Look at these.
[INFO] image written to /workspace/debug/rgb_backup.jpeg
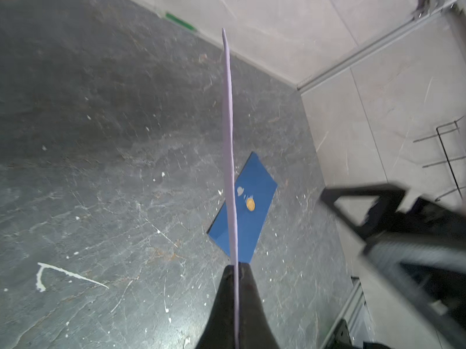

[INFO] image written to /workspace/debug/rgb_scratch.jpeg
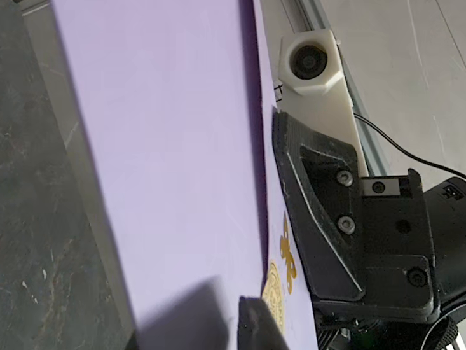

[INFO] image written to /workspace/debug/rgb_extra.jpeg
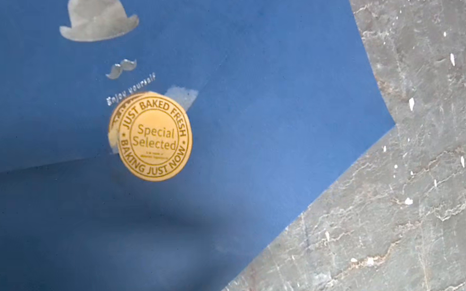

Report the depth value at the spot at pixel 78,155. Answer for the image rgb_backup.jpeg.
0.236 m.
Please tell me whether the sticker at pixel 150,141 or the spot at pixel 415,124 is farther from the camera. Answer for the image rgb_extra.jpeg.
The spot at pixel 415,124.
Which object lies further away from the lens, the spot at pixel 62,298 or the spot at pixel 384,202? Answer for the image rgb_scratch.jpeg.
The spot at pixel 62,298.
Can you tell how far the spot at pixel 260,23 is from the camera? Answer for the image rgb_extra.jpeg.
0.138 m.
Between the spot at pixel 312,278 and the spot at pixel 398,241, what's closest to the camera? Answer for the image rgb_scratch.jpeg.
The spot at pixel 312,278.
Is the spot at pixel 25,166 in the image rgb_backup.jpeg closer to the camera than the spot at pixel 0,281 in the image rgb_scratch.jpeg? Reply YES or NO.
YES.
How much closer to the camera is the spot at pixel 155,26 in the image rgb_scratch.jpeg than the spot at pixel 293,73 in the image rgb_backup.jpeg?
0.643 m.
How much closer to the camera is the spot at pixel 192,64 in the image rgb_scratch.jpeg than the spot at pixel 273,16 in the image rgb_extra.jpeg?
0.057 m.
